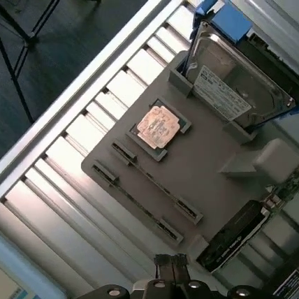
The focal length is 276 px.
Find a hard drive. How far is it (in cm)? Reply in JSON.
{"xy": [237, 76], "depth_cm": 23.4}
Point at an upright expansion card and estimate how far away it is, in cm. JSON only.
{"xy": [245, 223], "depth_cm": 28.8}
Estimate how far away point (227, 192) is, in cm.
35.6
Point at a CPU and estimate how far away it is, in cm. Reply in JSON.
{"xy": [159, 125], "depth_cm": 34.3}
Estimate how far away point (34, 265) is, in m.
0.337
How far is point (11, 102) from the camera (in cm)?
120.0
